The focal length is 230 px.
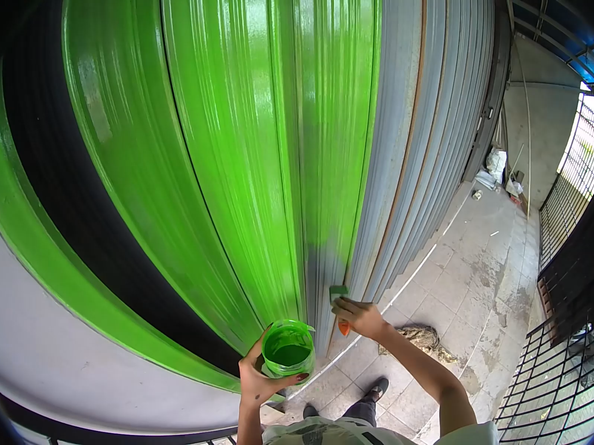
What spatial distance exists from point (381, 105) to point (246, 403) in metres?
0.571

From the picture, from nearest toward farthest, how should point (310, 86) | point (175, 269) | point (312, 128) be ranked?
point (175, 269) < point (310, 86) < point (312, 128)

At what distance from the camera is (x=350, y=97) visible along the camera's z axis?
0.904 feet

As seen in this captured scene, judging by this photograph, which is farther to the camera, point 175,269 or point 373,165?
point 373,165

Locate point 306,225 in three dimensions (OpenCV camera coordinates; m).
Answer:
(0.018, 0.006, 0.447)

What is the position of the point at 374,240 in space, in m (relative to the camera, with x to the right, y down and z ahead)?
(0.225, 0.053, 0.639)

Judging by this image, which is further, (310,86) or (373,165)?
(373,165)

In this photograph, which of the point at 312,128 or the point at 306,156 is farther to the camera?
the point at 306,156

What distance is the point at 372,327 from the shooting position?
1.359 ft

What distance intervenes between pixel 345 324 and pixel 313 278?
182mm

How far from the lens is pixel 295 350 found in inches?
16.03

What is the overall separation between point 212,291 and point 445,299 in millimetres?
1649

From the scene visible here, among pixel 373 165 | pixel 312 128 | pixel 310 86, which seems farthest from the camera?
pixel 373 165

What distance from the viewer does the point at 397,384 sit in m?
1.000

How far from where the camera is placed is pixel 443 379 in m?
0.287

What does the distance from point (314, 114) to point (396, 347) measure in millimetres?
455

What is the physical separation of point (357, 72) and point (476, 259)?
206.7cm

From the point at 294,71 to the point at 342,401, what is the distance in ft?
4.611

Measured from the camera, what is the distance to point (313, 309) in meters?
0.710

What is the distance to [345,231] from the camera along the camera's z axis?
450mm

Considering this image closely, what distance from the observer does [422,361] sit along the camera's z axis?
0.346m

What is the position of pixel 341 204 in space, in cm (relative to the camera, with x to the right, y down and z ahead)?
(8.0, -3.3, 40.6)

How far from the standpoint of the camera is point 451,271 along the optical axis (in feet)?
4.930
